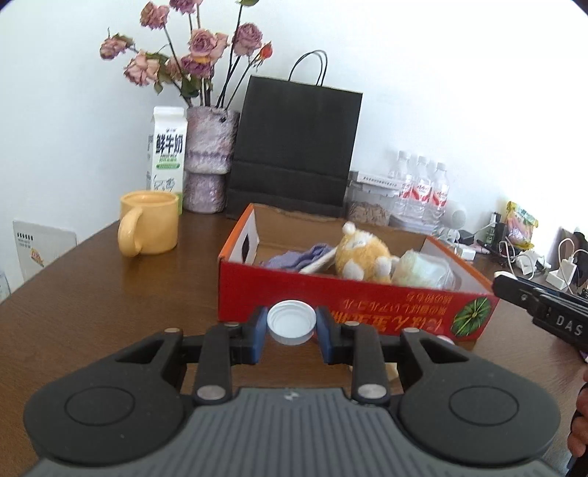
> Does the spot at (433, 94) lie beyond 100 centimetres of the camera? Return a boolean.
false
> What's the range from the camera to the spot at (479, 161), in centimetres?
roughly 68 centimetres
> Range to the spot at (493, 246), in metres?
roughly 0.71 metres
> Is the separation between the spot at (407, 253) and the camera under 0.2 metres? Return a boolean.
false
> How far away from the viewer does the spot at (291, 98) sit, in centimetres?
roughly 53 centimetres
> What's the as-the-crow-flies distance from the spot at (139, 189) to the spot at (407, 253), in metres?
roughly 0.70 metres
